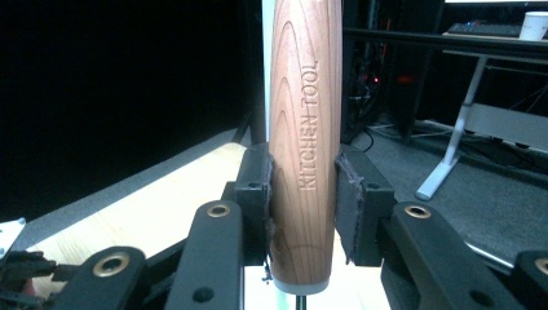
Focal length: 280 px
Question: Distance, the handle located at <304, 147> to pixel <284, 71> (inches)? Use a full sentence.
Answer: The 3D distance between the handle located at <304, 147> and pixel <284, 71> comes to 1.0 in.

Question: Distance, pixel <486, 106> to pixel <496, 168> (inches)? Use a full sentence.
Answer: The 3D distance between pixel <486, 106> and pixel <496, 168> comes to 14.9 in.

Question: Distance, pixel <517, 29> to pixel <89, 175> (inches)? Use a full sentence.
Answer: The 3D distance between pixel <517, 29> and pixel <89, 175> comes to 71.1 in.

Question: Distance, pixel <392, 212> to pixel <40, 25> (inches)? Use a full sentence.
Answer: The 3D distance between pixel <392, 212> and pixel <40, 25> comes to 48.3 in.

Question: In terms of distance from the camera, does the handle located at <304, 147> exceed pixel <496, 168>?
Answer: no

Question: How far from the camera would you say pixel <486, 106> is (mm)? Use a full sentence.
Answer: The range from the camera to pixel <486, 106> is 1289 mm.

